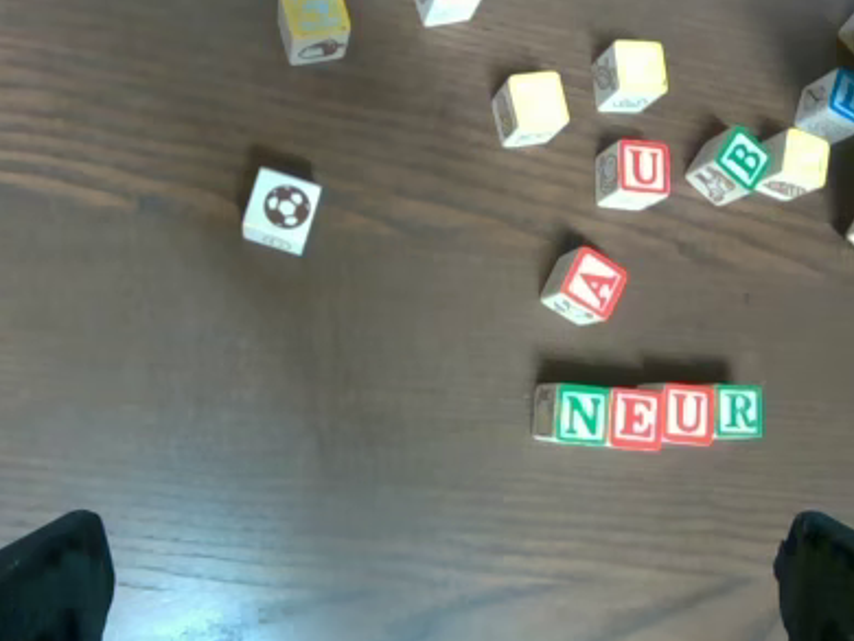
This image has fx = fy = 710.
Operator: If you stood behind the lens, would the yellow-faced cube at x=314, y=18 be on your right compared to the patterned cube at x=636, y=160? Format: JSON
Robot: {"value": "no"}
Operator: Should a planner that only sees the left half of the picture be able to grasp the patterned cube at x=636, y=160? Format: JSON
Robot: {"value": "no"}
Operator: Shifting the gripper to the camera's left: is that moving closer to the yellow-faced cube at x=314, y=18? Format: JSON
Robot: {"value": "yes"}
